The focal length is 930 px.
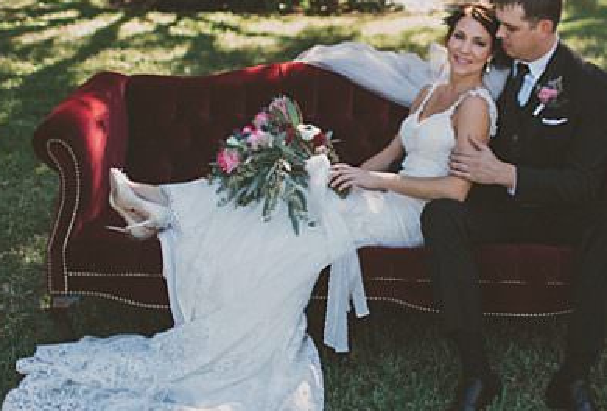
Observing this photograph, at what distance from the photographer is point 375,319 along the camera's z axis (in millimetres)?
4094

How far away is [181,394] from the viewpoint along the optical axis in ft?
11.4

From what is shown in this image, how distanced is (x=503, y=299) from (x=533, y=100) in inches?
31.3

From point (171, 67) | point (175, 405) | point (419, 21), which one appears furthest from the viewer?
point (419, 21)

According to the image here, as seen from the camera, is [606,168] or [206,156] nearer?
[606,168]

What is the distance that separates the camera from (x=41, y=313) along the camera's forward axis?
14.1 ft

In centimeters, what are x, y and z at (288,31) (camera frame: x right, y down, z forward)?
(-15, -176, 940)

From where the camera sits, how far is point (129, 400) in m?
3.41

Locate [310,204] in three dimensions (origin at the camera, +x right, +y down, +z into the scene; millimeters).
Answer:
(29, -4, 3738)

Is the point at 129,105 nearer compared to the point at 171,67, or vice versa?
the point at 129,105

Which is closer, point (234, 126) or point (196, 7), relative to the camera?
point (234, 126)

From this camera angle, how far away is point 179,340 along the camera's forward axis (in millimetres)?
3607

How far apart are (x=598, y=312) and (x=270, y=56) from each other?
5.61m

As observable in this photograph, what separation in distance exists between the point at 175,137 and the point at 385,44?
4535 millimetres

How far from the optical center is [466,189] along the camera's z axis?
11.9 feet

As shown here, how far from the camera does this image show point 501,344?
383 centimetres

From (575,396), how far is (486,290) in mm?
524

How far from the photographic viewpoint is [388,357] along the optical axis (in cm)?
378

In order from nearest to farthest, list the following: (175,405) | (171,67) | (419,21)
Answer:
1. (175,405)
2. (171,67)
3. (419,21)

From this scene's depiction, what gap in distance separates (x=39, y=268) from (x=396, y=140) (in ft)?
6.39

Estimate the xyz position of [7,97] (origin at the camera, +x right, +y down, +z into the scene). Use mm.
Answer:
(-2404, -885, 7776)

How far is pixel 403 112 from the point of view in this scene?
4.51 meters

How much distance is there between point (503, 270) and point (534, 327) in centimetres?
54
